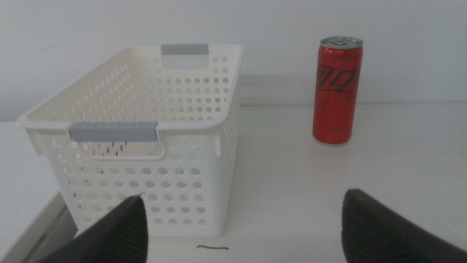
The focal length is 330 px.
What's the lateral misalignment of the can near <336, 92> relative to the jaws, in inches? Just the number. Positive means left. -5.2
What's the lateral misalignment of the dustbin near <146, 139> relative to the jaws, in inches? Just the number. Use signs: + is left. 2.9
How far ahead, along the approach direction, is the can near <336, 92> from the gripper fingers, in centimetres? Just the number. 32.5
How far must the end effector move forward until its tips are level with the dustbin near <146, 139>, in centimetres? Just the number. 13.9
